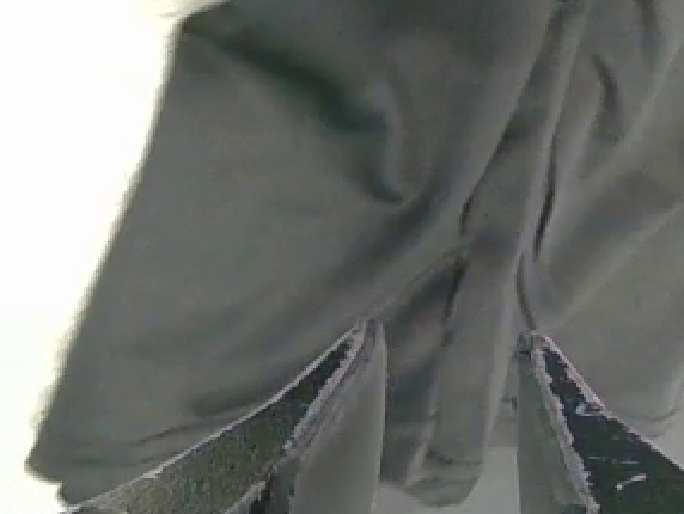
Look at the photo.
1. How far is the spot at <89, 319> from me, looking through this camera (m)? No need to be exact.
0.23
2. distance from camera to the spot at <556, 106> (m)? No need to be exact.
0.22
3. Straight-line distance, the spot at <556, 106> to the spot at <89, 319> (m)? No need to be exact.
0.12
